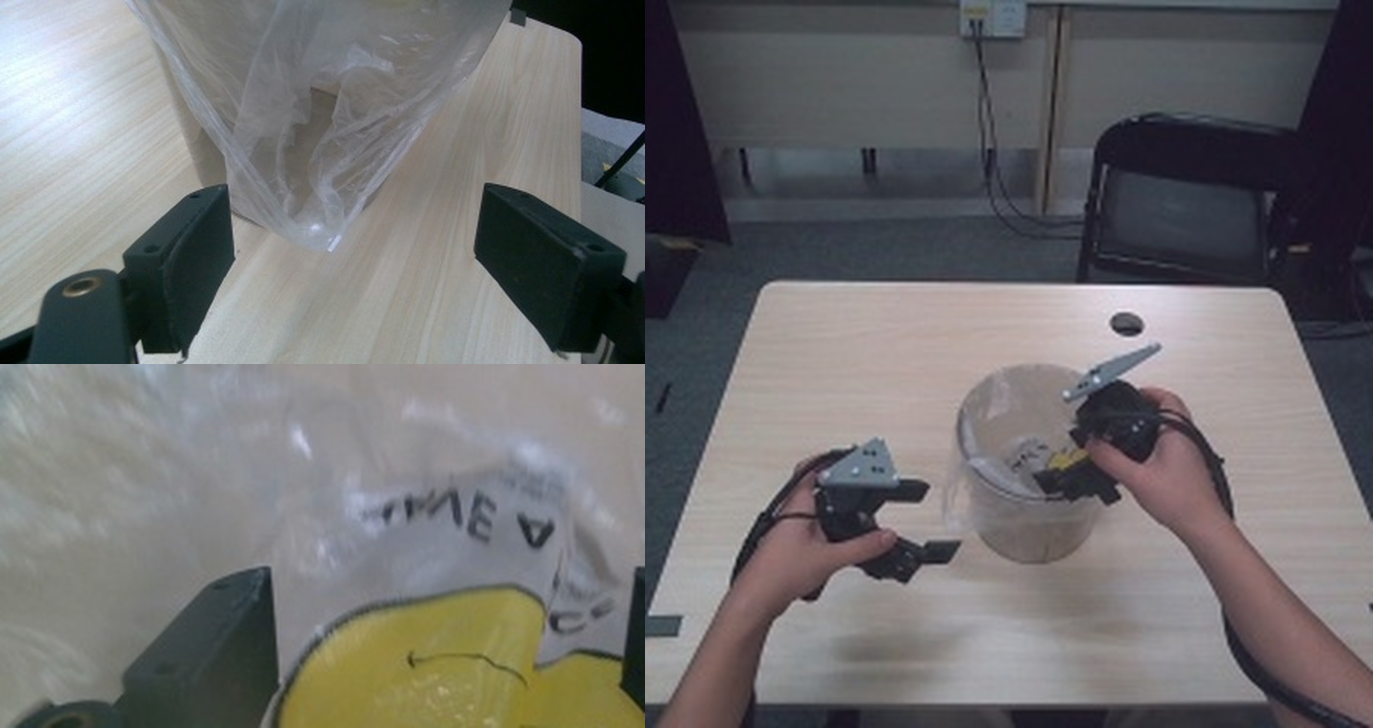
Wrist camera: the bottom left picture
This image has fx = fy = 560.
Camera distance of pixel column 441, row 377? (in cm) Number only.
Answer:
26.3
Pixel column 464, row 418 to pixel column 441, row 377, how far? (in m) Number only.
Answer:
0.023
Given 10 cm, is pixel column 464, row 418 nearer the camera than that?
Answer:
no
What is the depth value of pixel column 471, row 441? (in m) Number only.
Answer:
0.253
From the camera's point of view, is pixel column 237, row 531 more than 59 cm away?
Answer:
no
